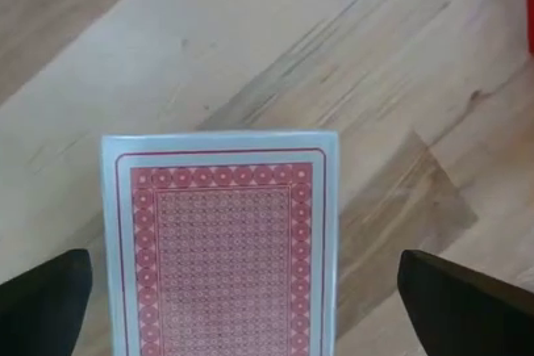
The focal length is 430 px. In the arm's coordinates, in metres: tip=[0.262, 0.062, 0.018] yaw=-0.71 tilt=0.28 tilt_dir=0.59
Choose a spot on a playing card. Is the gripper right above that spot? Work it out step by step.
Playing card: pixel (220, 271)
Where the gripper would land: (242, 259)
Gap right in the image: about -0.007 m
Gap up in the image: about -0.003 m
Image right, in the arm's axes = (cos(yaw), sin(yaw)) = (cos(-0.71), sin(-0.71)) = (0.758, -0.652)
Image up, in the arm's axes = (-sin(yaw), cos(yaw)) = (0.652, 0.758)
Move = gap right * image right + gap up * image up = -0.007 * (0.758, -0.652) + (-0.003) * (0.652, 0.758) = (-0.007, 0.002) m
Goal = tip + move = (0.262, 0.062) + (-0.007, 0.002) = (0.255, 0.064) m
Distance to move = sqrt((-0.007)^2 + 0.002^2) = 0.007 m
Lined up (within 0.02 m)? 0.007 < 0.02, so yes
